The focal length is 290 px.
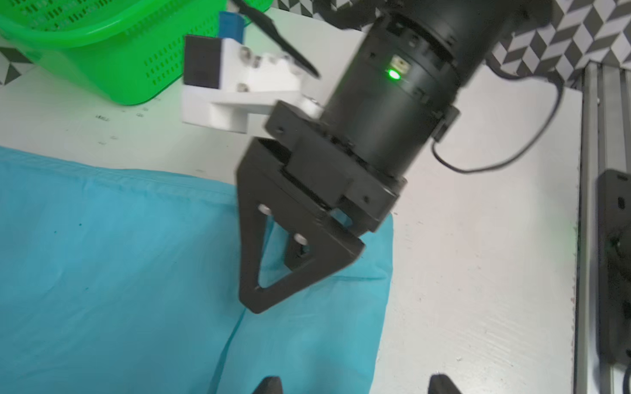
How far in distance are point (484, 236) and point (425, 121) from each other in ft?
0.585

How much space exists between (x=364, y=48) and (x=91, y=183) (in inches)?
11.43

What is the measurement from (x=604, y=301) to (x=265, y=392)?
275 mm

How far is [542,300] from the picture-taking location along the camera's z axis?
0.227m

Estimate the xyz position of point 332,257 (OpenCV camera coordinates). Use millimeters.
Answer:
(9, 27, 133)

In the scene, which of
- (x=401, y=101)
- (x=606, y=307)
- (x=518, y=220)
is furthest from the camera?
(x=518, y=220)

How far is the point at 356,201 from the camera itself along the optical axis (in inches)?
4.77

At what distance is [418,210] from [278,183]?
0.618ft

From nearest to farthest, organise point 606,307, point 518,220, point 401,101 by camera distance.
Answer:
point 401,101 < point 606,307 < point 518,220

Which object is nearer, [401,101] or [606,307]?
[401,101]

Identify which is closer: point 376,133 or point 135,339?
point 376,133

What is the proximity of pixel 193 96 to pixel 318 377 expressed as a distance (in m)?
0.182

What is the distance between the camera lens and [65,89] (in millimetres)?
396

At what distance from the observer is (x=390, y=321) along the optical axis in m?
0.224

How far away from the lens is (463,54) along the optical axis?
0.417 feet

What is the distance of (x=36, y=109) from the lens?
378 millimetres

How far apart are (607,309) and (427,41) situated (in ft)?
0.788

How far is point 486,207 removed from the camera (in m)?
0.276

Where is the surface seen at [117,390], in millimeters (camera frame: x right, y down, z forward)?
(-134, 123, 198)

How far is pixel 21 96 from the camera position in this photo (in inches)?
15.51

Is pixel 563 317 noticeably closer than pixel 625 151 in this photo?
Yes

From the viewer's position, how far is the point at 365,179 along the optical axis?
0.119 m

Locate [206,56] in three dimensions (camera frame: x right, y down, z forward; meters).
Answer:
(-0.058, -0.071, 0.164)
